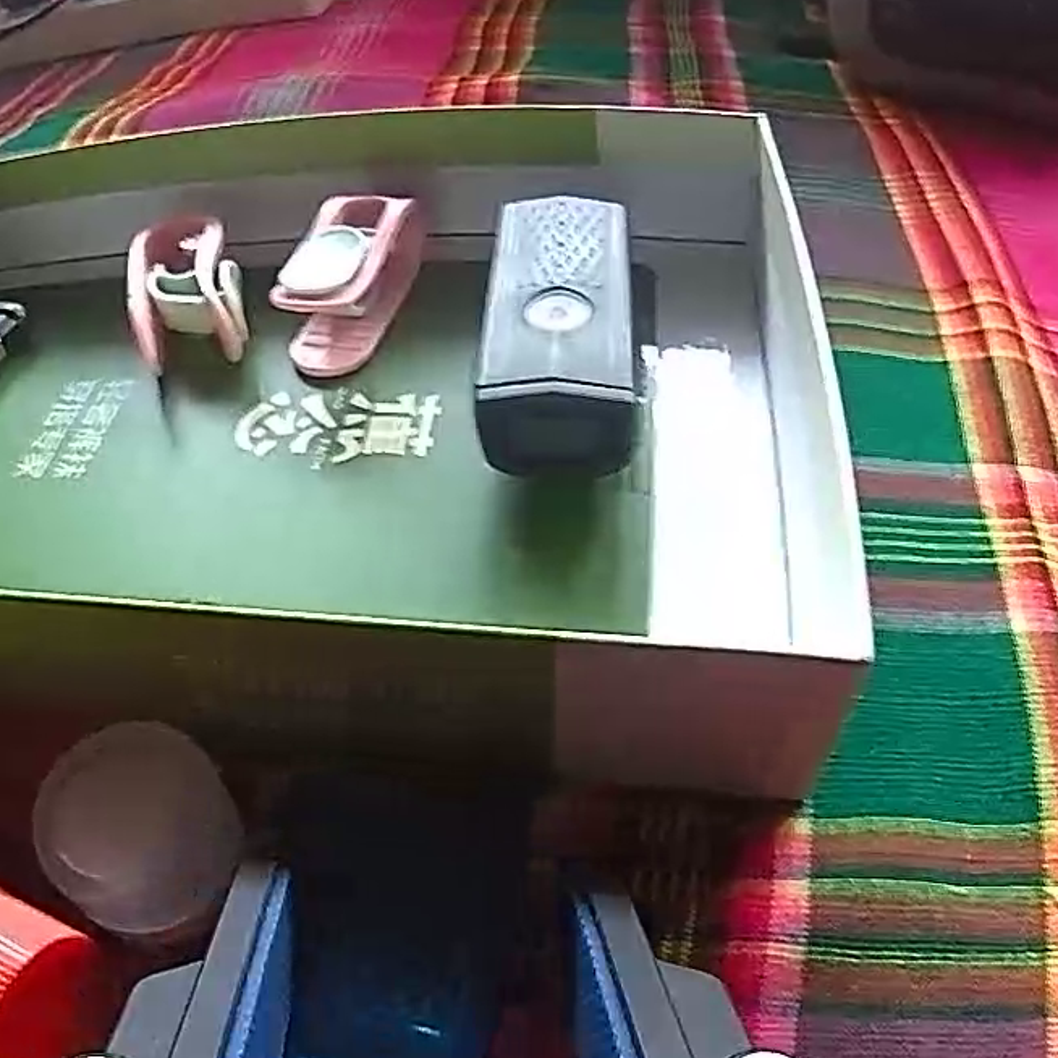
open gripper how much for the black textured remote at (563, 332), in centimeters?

That'd be about 2.7cm.

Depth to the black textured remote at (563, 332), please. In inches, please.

I'd say 6.5in.

